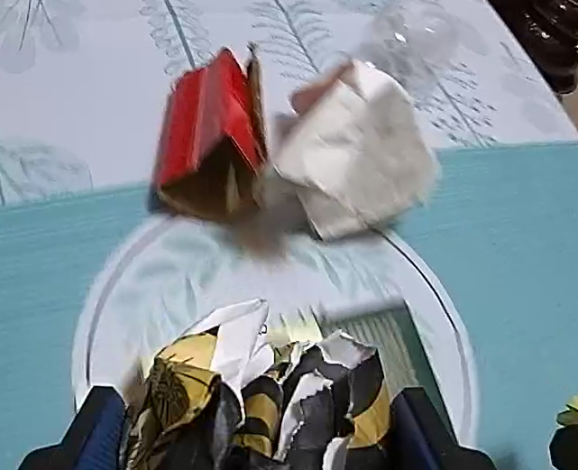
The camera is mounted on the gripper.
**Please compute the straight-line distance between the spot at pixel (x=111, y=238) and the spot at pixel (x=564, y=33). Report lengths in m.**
Roughly 1.572m.

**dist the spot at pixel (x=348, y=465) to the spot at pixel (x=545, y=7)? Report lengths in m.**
Roughly 1.655m.

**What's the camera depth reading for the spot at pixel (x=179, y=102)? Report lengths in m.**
Roughly 0.298m.

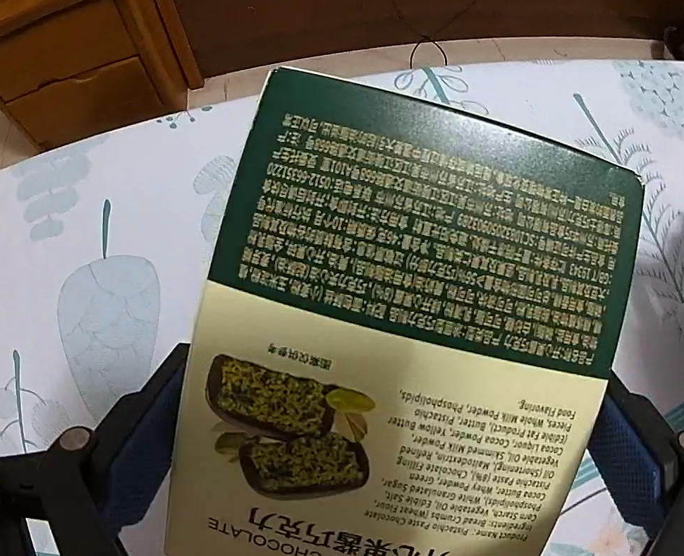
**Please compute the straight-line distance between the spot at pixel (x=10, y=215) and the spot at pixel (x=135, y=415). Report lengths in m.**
Roughly 0.194m.

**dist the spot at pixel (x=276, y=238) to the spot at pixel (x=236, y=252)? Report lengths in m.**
Roughly 0.009m.

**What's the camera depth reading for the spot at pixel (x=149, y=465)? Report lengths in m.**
Roughly 0.081m.

